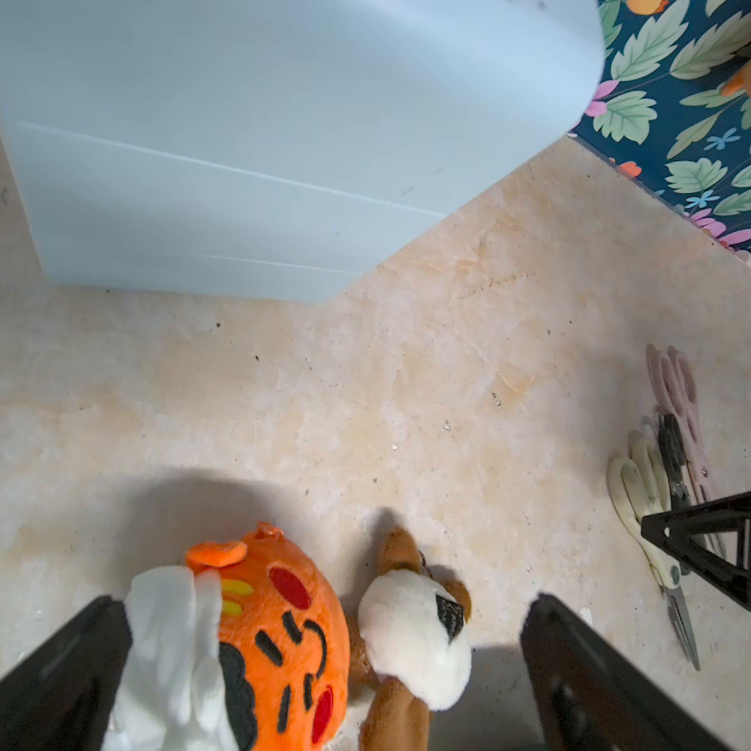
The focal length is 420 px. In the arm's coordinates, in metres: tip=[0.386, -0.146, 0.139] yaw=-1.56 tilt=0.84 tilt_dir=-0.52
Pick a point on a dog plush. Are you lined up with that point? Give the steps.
Dog plush: pixel (412, 653)
Going straight down, the gripper lands at: (229, 558)
Error right in the picture ≈ 0.092 m
Error up in the picture ≈ -0.048 m
Picture right, in the arm's axes = (cos(yaw), sin(yaw)) = (cos(-1.56), sin(-1.56)) = (0.011, -1.000)
Picture up, in the arm's axes = (-sin(yaw), cos(yaw)) = (1.000, 0.011)
Move = error right × picture right + error up × picture up = 0.092 × (0.011, -1.000) + (-0.048) × (1.000, 0.011) = (-0.047, -0.093) m
Target = tip + move = (0.386, -0.146) + (-0.047, -0.093) = (0.339, -0.239) m
Length of the move = √((-0.047)² + (-0.093)²) = 0.104 m
Lined up (within 0.02 m)? 0.104 ≥ 0.02, so no
